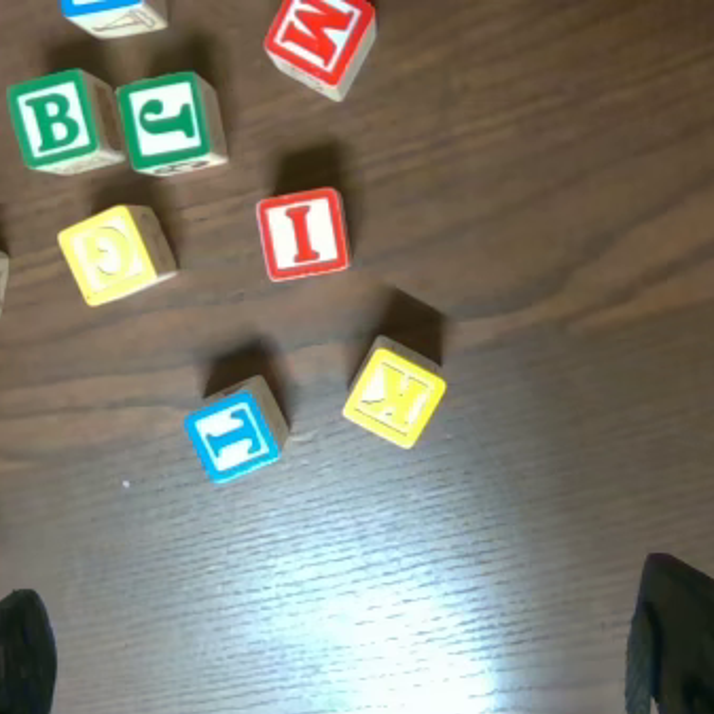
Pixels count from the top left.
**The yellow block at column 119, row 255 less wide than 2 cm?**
no

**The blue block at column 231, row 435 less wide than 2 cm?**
no

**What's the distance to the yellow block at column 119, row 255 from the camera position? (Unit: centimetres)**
around 25.9 cm

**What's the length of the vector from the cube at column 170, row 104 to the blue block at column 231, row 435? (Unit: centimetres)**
around 12.5 cm

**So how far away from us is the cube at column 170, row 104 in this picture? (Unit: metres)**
around 0.247 m

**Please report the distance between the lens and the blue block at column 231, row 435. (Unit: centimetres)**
around 27.1 cm

